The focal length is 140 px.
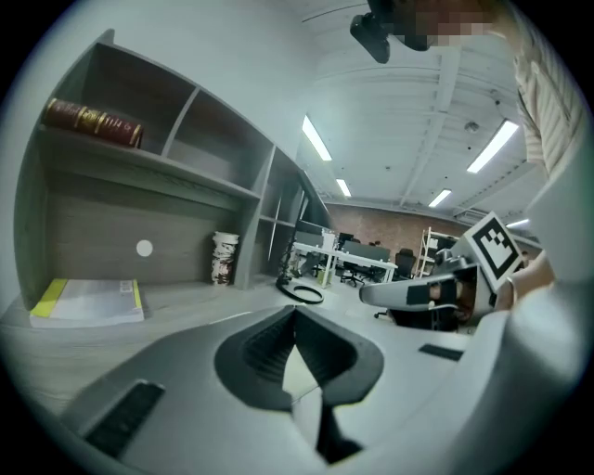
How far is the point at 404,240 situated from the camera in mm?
4005

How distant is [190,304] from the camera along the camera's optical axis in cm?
28.9

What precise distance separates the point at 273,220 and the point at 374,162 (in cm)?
316.6

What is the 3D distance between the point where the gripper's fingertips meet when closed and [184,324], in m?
0.294

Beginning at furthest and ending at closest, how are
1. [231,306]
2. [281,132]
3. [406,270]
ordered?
[406,270] > [281,132] > [231,306]

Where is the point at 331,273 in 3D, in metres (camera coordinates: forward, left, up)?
(2.981, -0.788, -0.795)

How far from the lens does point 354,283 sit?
320.6 cm

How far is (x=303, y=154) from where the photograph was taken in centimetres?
298.4

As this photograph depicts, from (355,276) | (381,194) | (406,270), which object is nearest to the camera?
(406,270)

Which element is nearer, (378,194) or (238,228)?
(238,228)

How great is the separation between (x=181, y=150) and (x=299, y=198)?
0.510 metres

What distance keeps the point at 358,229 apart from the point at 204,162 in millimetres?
5063

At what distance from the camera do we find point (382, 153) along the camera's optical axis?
2.226 meters

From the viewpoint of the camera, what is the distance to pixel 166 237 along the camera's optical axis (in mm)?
329

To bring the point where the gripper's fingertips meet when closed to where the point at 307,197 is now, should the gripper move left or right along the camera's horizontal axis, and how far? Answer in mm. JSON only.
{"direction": "right", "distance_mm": 38}

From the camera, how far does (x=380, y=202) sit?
14.186ft

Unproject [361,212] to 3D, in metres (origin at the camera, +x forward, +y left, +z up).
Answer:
(4.734, -2.360, 0.884)

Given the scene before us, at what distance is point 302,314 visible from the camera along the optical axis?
0.090 meters

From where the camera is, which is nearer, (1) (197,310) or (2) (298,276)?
(1) (197,310)

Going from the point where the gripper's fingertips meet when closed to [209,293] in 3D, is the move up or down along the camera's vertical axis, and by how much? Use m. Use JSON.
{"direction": "down", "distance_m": 0.120}

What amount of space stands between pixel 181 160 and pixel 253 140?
0.816 feet

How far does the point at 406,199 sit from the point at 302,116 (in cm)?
458.0

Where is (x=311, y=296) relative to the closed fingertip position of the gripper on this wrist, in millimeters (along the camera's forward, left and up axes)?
(415, -52, -180)

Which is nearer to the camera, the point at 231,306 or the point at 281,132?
the point at 231,306

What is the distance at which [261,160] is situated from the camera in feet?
1.543

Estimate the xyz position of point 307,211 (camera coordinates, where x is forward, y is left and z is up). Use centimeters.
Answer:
(50.1, -4.2, 9.2)

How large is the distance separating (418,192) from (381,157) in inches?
72.08
